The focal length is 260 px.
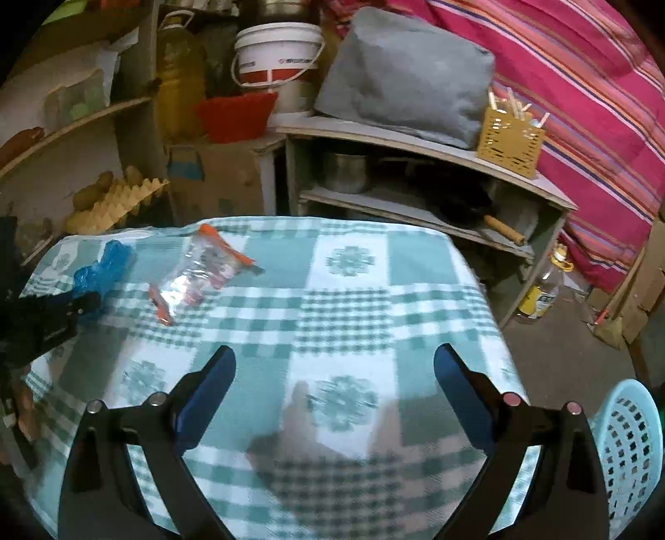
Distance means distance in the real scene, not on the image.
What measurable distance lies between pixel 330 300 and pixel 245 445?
0.144 metres

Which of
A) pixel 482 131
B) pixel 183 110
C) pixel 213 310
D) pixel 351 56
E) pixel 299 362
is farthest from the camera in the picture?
pixel 183 110

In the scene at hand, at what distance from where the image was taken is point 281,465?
12.4 centimetres

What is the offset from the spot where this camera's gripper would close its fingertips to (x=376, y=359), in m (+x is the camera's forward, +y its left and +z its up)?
(0.058, -0.032, -0.030)

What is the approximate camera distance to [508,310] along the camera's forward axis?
2.222ft

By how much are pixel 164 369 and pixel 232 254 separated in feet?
0.449

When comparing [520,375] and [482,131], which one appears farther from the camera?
[520,375]

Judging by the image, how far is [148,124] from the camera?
1.566ft

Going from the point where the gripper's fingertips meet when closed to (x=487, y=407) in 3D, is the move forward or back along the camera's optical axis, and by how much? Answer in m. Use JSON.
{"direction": "back", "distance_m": 0.066}

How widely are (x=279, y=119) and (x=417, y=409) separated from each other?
803mm

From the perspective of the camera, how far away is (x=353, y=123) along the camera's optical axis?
0.629 m

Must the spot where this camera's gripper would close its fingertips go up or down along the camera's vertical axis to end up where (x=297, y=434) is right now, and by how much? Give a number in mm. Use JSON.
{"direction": "down", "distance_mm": 69}

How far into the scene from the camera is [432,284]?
24.8 centimetres

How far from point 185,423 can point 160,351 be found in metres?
0.155

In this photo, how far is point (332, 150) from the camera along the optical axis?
0.670 metres

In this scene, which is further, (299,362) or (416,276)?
(416,276)

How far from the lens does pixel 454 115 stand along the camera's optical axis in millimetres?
480

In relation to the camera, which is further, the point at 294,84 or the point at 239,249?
the point at 294,84

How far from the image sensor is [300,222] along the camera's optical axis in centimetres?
30.0

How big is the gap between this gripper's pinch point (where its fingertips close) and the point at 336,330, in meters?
0.079

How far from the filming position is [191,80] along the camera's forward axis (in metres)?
0.553

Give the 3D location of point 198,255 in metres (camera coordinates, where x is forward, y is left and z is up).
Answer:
(0.255, 0.150, 0.019)

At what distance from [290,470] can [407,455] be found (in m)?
0.075

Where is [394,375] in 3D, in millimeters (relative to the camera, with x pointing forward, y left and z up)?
(177, -46, -77)

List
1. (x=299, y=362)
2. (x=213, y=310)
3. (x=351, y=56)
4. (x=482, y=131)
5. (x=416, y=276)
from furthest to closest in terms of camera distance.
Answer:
(x=351, y=56)
(x=482, y=131)
(x=416, y=276)
(x=213, y=310)
(x=299, y=362)

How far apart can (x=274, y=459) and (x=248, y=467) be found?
18 millimetres

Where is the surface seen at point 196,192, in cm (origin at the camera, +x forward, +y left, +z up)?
(60.6, 37.6, 22.1)
